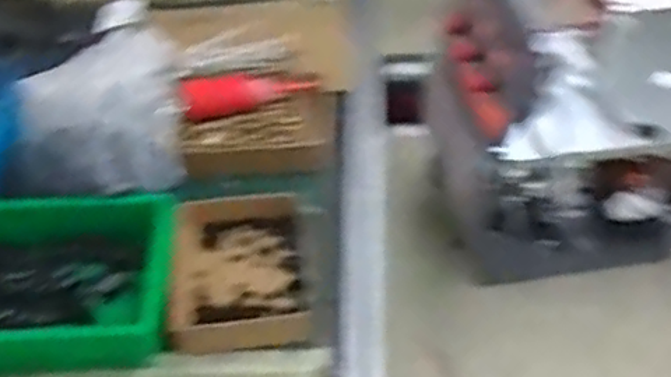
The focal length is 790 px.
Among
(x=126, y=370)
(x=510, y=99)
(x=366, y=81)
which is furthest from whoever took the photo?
(x=366, y=81)

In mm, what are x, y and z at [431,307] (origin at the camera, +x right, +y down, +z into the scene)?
(101, 126, 842)

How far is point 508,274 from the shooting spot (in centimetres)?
86.9

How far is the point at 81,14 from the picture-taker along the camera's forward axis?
1.25 metres

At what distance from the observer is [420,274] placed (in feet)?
2.83

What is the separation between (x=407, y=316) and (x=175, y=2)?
2.325ft

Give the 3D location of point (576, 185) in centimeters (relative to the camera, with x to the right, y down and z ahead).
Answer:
(23.5, -0.3, 77.2)

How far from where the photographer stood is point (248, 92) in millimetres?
1003

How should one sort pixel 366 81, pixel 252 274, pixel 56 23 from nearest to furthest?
pixel 252 274, pixel 366 81, pixel 56 23

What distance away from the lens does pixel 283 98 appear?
39.56 inches

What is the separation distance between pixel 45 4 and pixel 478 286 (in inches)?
33.47

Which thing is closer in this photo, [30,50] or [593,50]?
[593,50]

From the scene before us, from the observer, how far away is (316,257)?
84.3 cm

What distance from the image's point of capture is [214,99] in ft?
3.29

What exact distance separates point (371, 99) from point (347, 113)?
0.151 ft

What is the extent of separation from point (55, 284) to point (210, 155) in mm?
230

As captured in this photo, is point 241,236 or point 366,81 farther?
point 366,81

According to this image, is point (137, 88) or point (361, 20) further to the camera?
point (361, 20)

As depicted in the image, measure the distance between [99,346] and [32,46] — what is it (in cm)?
53.0

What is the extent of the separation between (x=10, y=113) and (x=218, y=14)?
1.247 feet

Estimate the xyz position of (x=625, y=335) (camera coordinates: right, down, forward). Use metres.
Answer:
(0.291, 0.148, 0.798)

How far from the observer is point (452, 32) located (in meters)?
0.80

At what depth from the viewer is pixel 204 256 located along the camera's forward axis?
34.49 inches
